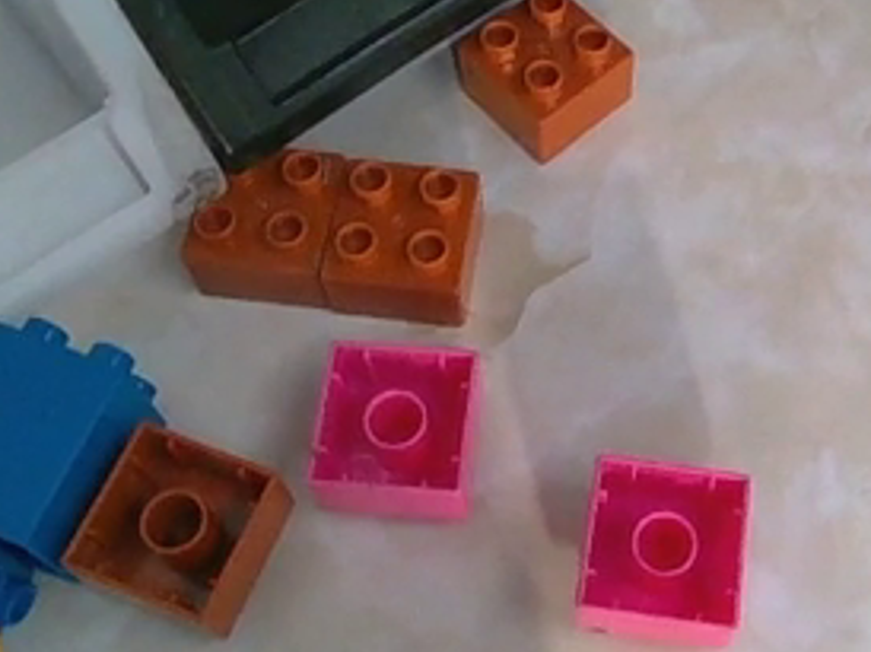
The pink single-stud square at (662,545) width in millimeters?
31
